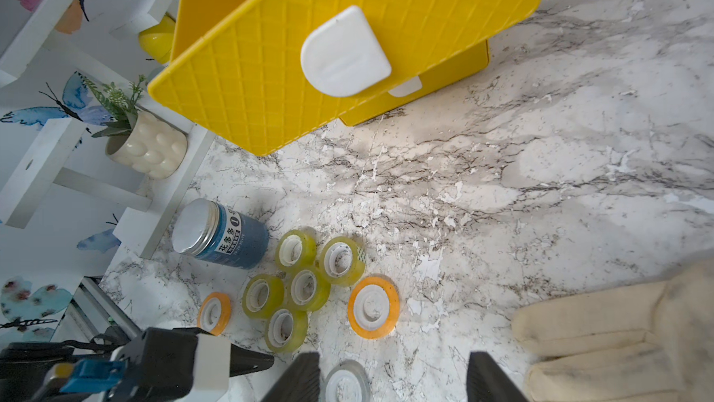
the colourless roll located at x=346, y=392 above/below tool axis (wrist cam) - 6.5 inches down
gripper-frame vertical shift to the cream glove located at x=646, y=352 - 2.5 inches down
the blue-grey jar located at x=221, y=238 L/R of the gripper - Left
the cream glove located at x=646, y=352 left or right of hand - Right
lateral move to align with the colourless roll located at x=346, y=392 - 1.5 inches to the left
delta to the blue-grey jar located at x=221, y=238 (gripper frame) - 7.4 inches to the left, then 2.8 inches down, then 8.0 inches forward
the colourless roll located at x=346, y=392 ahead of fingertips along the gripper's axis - 3.8 inches
